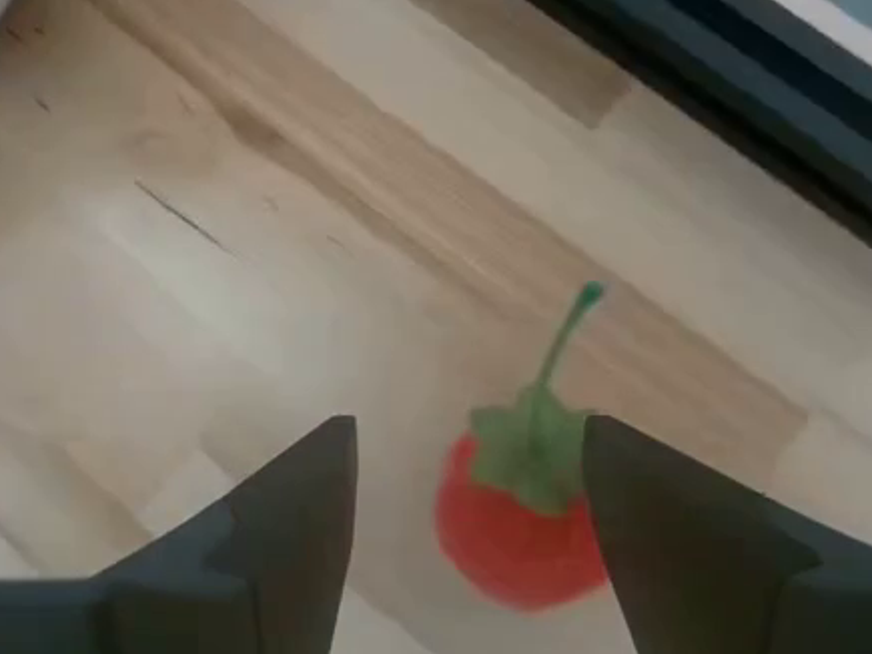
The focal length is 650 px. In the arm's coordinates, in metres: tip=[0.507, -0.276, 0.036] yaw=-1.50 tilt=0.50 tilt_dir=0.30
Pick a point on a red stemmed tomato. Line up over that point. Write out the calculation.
Red stemmed tomato: pixel (520, 524)
Where the gripper would land: (483, 429)
Error right in the picture ≈ 0.007 m
Error up in the picture ≈ -0.017 m
Picture right, in the arm's axes = (cos(yaw), sin(yaw)) = (cos(-1.50), sin(-1.50)) = (0.071, -0.997)
Picture up, in the arm's axes = (-sin(yaw), cos(yaw)) = (0.997, 0.071)
Move = error right × picture right + error up × picture up = 0.007 × (0.071, -0.997) + (-0.017) × (0.997, 0.071) = (-0.016, -0.008) m
New position = tip + move = (0.507, -0.276) + (-0.016, -0.008) = (0.491, -0.284) m
Distance to move = √((-0.016)² + (-0.008)²) = 0.018 m
Lined up before moving (within 0.02 m)? 0.018 < 0.02, so yes
